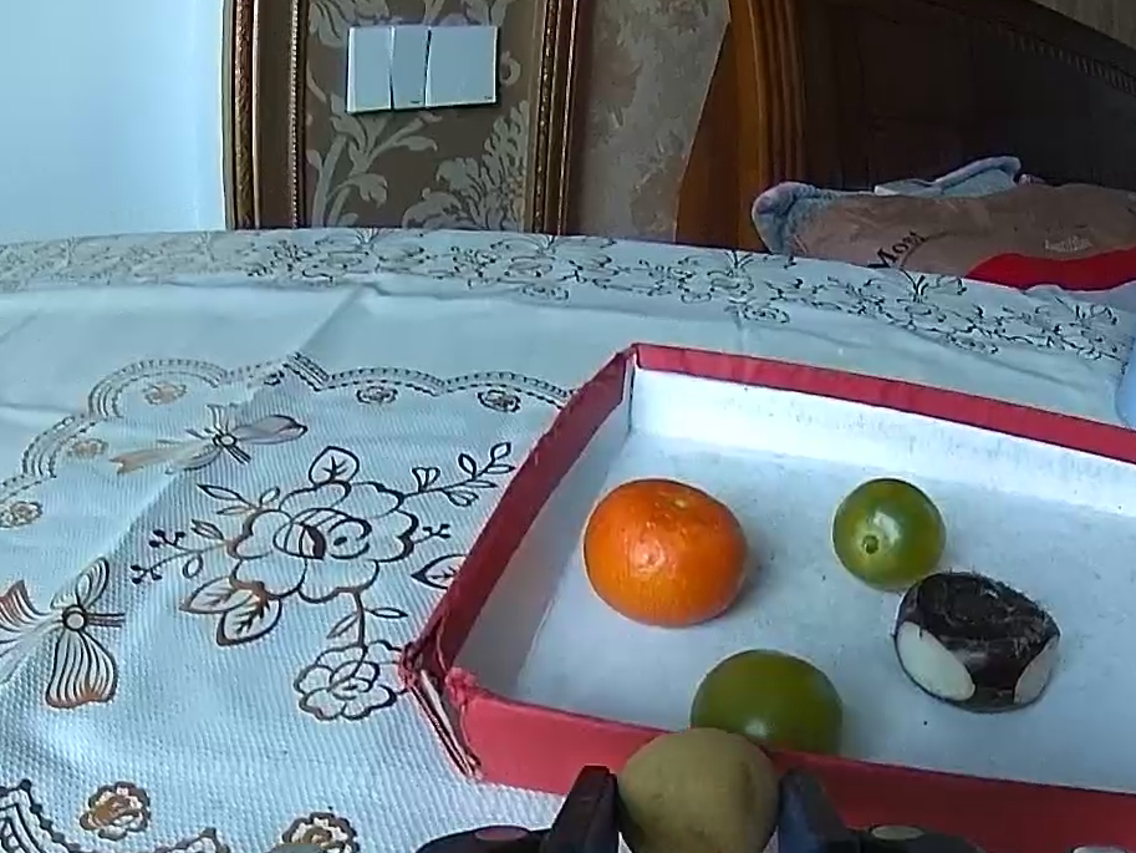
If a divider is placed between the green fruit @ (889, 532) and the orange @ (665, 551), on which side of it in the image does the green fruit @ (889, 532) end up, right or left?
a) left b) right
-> b)
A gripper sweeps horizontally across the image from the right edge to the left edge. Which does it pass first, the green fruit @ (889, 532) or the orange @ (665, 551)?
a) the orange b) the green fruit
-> b)
